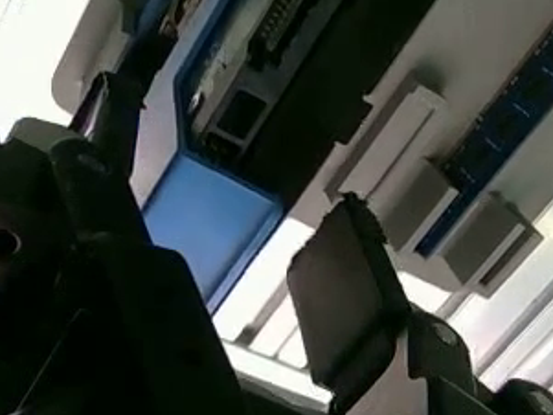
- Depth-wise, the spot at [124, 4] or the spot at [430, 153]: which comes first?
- The spot at [124, 4], I think.
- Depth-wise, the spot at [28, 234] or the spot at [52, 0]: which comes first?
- The spot at [28, 234], I think.
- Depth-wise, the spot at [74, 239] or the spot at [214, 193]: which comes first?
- The spot at [74, 239], I think.
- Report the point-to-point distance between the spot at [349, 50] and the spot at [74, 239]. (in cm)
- Roughly 5.7 centimetres.
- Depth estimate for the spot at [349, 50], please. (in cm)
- It's 12.3 centimetres away.
